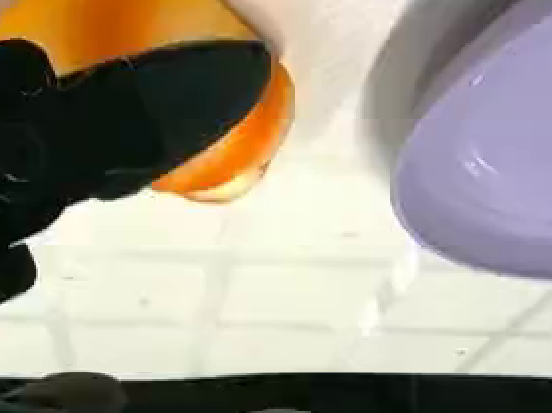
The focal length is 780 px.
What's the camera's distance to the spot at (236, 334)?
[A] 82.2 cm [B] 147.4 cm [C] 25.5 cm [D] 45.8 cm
[D]
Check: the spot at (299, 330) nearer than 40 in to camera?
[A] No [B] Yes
[B]
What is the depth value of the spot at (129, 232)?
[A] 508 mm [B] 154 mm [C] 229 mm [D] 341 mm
[D]
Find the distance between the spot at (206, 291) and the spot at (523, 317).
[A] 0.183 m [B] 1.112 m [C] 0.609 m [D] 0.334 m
[A]
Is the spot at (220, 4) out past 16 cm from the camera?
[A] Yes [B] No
[A]
